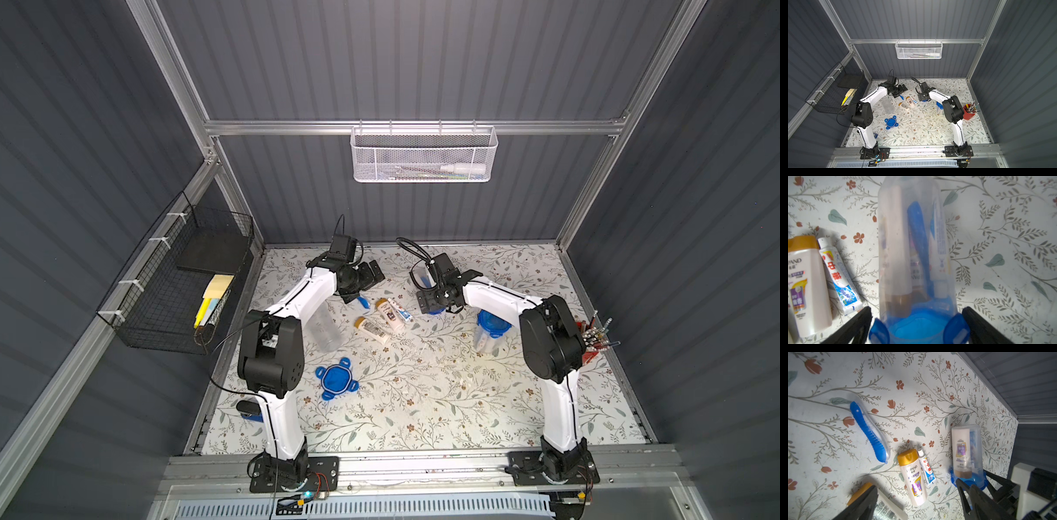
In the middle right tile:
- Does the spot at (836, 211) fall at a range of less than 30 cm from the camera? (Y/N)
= Y
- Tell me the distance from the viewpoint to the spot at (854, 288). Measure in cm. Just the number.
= 13.3
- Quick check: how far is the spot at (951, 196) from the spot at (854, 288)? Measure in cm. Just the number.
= 19.8
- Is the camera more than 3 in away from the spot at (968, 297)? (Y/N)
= Y
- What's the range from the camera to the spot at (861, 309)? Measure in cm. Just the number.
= 13.9
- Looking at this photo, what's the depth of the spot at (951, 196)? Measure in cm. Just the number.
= 15.3
